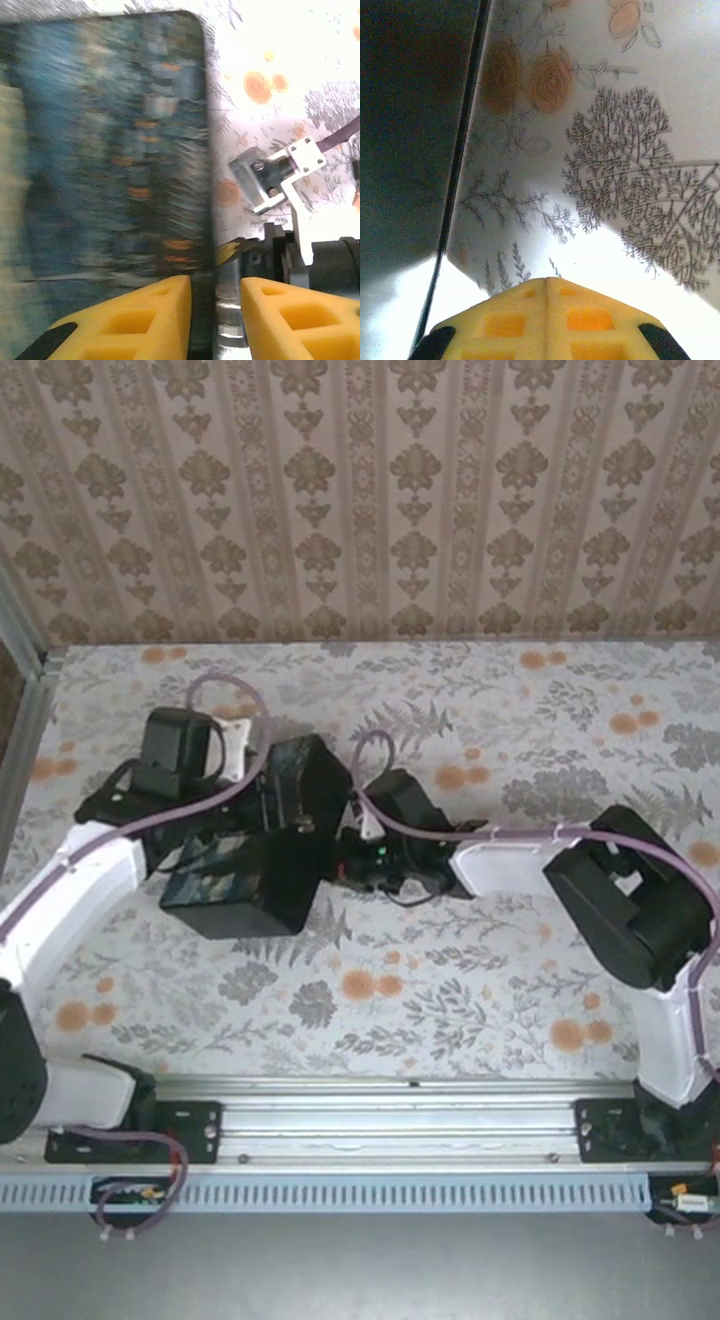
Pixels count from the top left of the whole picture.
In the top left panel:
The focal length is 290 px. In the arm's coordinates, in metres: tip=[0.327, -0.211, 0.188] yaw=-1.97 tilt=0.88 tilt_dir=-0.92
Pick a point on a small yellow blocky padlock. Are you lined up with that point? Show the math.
Small yellow blocky padlock: pixel (228, 251)
Where the gripper would land if lowered straight down: (229, 287)
Gap right in the image ~ 0.057 m
Gap up in the image ~ 0.016 m
Image right, in the arm's axes = (cos(yaw), sin(yaw)) = (cos(-1.97), sin(-1.97)) = (-0.389, -0.921)
Image up, in the arm's axes = (-sin(yaw), cos(yaw)) = (0.921, -0.389)
Move = gap right * image right + gap up * image up = 0.057 * (-0.389, -0.921) + 0.016 * (0.921, -0.389) = (-0.007, -0.059) m
Goal = tip + move = (0.327, -0.211) + (-0.007, -0.059) = (0.320, -0.270) m
Distance to move = sqrt((-0.007)**2 + (-0.059)**2) = 0.059 m
Lined up (within 0.02 m)? 0.059 >= 0.02, so no
